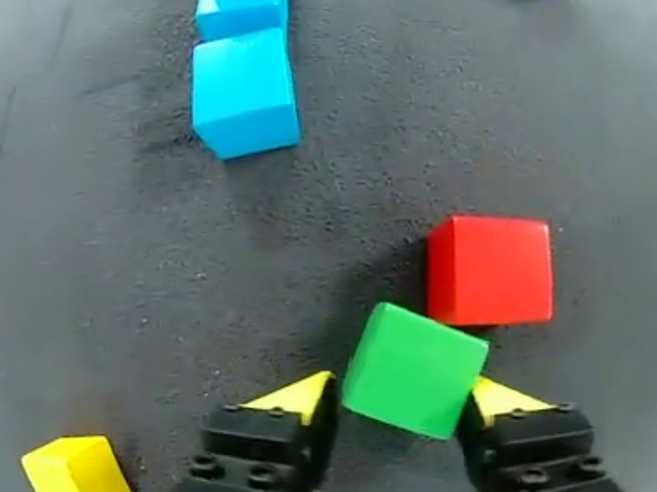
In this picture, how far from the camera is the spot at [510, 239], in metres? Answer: 0.094 metres
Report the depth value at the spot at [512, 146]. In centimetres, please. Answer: 12.7 centimetres
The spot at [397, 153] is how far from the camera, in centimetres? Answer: 12.7 centimetres
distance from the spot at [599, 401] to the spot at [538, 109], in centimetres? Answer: 12.9 centimetres
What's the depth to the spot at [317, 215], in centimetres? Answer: 12.5 centimetres
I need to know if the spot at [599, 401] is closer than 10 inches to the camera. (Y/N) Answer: Y
